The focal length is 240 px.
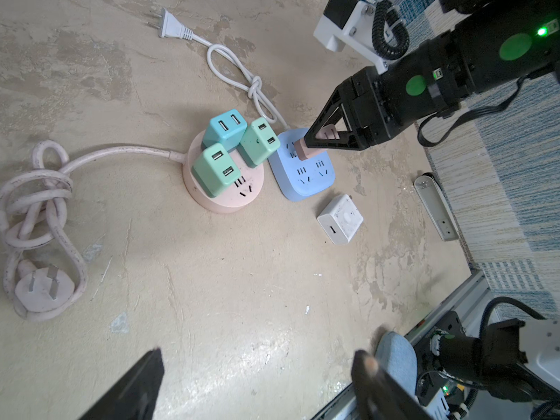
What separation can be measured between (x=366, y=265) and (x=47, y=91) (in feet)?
1.59

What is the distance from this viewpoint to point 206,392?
24.1 centimetres

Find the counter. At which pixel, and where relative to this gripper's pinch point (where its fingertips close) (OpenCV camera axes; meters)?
[263,291], offset (-0.014, 0.049, 0.208)

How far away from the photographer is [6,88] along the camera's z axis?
0.20 m

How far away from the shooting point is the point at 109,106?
0.25 metres

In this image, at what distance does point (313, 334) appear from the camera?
331 millimetres

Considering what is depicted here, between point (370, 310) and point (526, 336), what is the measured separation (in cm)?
17.9

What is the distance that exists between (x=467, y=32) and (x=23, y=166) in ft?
1.29

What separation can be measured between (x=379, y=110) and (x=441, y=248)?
480mm

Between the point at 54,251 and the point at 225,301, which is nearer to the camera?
the point at 54,251

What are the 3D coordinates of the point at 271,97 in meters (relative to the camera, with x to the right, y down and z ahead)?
(-0.018, -0.180, 0.394)

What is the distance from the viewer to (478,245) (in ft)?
2.16

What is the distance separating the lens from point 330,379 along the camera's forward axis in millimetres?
329

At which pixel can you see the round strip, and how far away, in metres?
(222, 203), 0.268 metres

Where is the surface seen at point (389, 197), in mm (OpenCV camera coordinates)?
(224, -25, 515)

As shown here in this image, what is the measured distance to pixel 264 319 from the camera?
296mm

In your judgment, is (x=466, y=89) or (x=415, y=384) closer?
(x=466, y=89)

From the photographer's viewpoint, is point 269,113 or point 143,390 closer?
point 143,390

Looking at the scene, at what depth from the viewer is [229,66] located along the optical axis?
35.9cm
